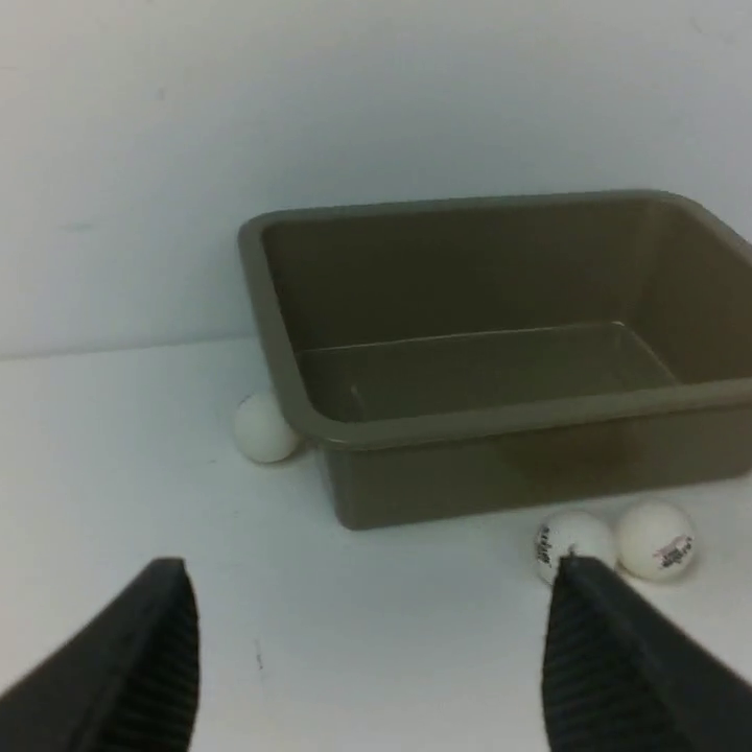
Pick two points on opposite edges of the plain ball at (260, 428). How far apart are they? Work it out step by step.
True span ≈ 3.9 cm
Edge pixels: (244, 400), (279, 461)
Span in pixels = √((279 − 244)² + (461 − 400)²) = 70 px
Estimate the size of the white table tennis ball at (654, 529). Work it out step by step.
True span ≈ 3.8 cm
Edge pixels: (649, 501), (663, 579)
Span in pixels = √((663 − 649)² + (579 − 501)²) = 79 px
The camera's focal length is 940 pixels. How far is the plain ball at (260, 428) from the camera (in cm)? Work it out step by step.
Distance from the camera = focal length × true span ÷ span in pixels = 940 × 3.9 ÷ 70 = 52.4 cm
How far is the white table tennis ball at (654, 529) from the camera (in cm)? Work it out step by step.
Distance from the camera = focal length × true span ÷ span in pixels = 940 × 3.8 ÷ 79 = 45.2 cm
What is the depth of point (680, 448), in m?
0.495
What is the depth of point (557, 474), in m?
0.488
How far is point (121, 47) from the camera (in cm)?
50.8
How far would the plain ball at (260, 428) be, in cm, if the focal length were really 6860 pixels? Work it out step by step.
Distance from the camera = focal length × true span ÷ span in pixels = 6860 × 3.9 ÷ 70 = 382.2 cm
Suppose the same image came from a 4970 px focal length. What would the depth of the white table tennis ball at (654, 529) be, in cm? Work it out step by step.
Distance from the camera = focal length × true span ÷ span in pixels = 4970 × 3.8 ÷ 79 = 239.1 cm
